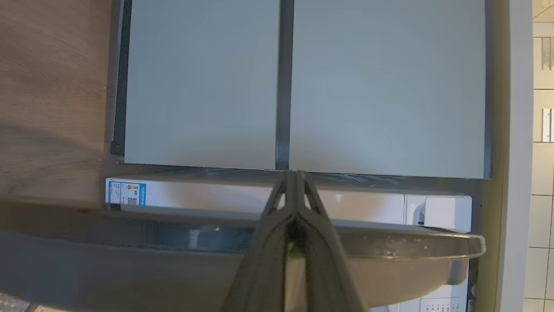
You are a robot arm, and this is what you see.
Determine whether the surface at (x=142, y=122) is located at a distance greater than 37 cm from the camera.
yes

Tell me the distance from the viewpoint to the surface at (x=210, y=146). In cm, please.
The surface at (x=210, y=146) sits about 61.1 cm away.

please estimate depth for the surface at (x=12, y=168)
In cm, please.
49.3 cm.

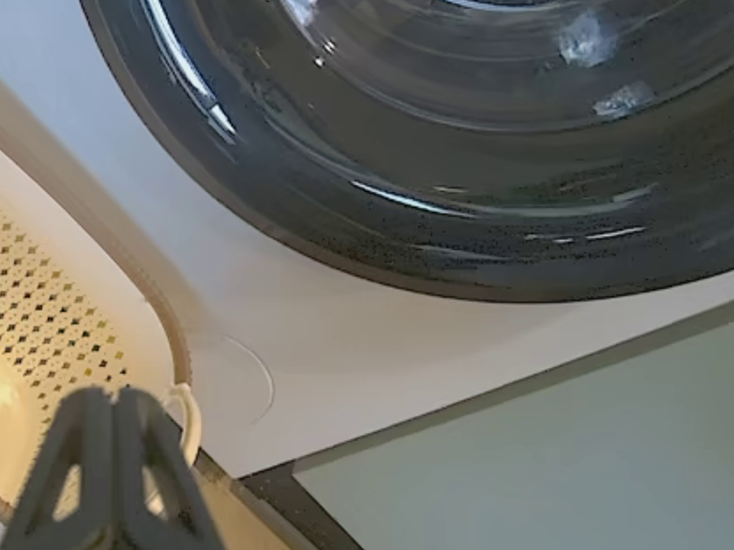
Determine whether the surface at (x=639, y=127) is located at a distance greater than 90 cm from the camera.
no

Tell me the distance from the viewpoint to the surface at (x=186, y=150). In cm, please.
The surface at (x=186, y=150) sits about 54.0 cm away.

please estimate depth for the surface at (x=267, y=108)
In cm, please.
53.0 cm.

